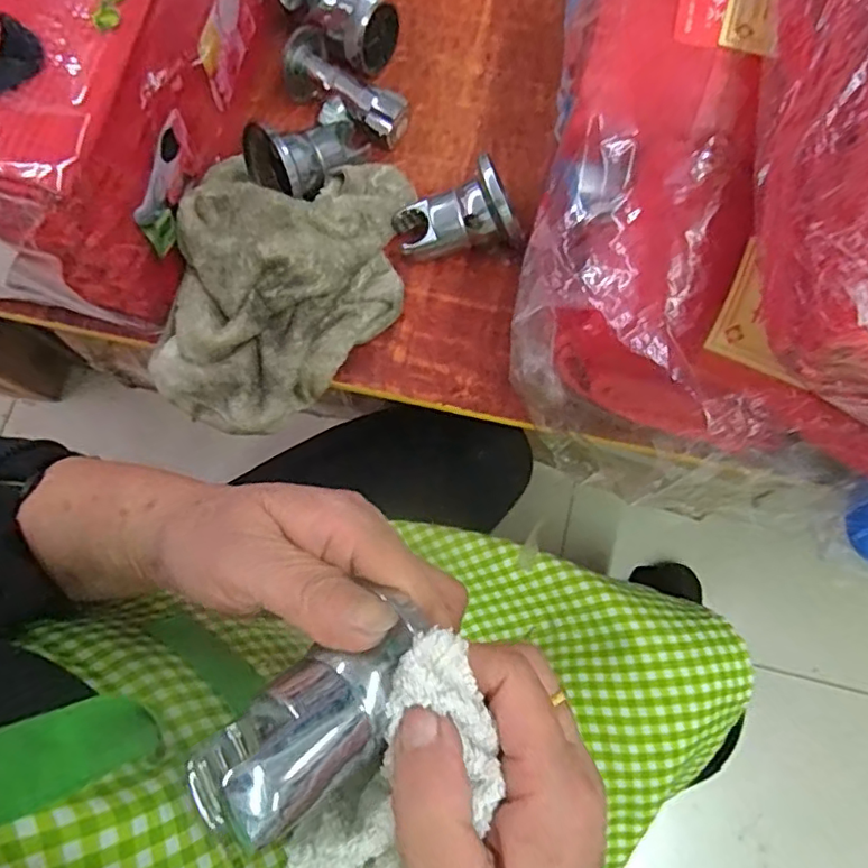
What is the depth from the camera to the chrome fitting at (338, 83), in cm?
44.6
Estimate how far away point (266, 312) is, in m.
0.37
